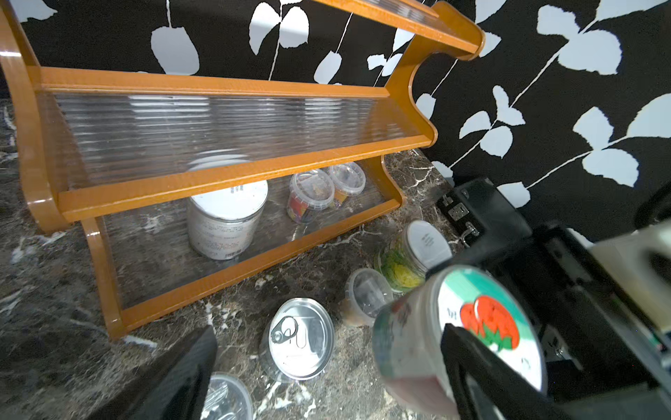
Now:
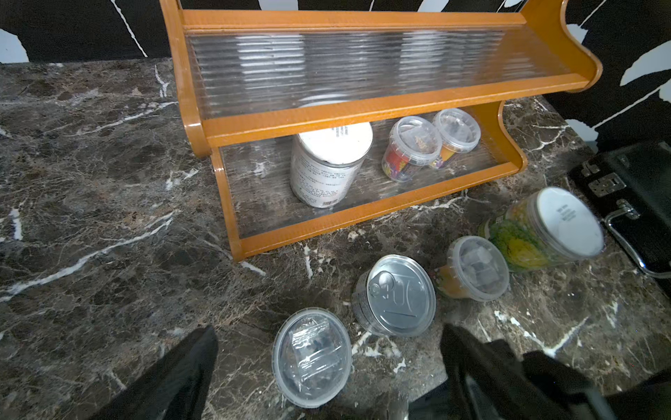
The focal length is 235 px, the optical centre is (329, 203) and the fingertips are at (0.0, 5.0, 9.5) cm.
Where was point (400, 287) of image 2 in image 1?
[302, 329]
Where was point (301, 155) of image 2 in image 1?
[194, 212]
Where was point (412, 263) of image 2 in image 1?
[313, 303]
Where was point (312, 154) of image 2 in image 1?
[205, 212]
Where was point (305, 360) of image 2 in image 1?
out of view
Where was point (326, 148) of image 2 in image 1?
[219, 205]
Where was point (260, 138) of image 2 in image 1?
[134, 207]
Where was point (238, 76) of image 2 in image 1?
[113, 139]
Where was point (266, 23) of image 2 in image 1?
[150, 86]
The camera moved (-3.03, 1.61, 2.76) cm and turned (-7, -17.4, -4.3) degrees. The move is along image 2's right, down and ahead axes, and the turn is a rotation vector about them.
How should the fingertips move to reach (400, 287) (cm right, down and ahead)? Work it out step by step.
Match in image 1: (302, 329)
Lens distortion: small
Without the rotation = (302, 329) rotated by (7, 17.4, 4.3) degrees = (366, 295)
Disparity in x = 366 - 400 = -34 px
Pixels from centre = 366 - 329 = 37 px
Depth = (focal length * move right - pixels from centre * move ahead) / disparity = (235 * (-3.03) - 37 * 2.76) / (-34) = (-712.05 - 102.12) / (-34) = -814.17 / (-34) = 23.9 cm
Right of the camera ~ 7.2 cm
Down from the camera ~ 7.9 cm
From the fingertips = (right, down, depth) - fingertips = (7.2, 7.9, 23.9) - (0.0, 5.0, 9.5) = (7.2, 2.9, 14.4) cm
Would the fingertips close on that exact spot? no
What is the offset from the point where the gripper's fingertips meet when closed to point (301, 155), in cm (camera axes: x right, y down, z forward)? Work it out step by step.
Match in image 1: (194, 212)
Lens distortion: small
Without the rotation = (194, 212) rotated by (7, 17.4, 4.3) degrees = (277, 177)
Disparity in x = 277 - 301 = -24 px
Pixels from centre = 277 - 329 = -52 px
Depth = (focal length * move right - pixels from centre * move ahead) / disparity = (235 * (-3.03) - (-52) * 2.76) / (-24) = (-712.05 - (-143.52)) / (-24) = -568.53 / (-24) = 23.7 cm
Right of the camera ~ -2.9 cm
Down from the camera ~ -4.5 cm
From the fingertips = (right, down, depth) - fingertips = (-2.9, -4.5, 23.7) - (0.0, 5.0, 9.5) = (-2.9, -9.5, 14.2) cm
Would the fingertips close on that exact spot? no
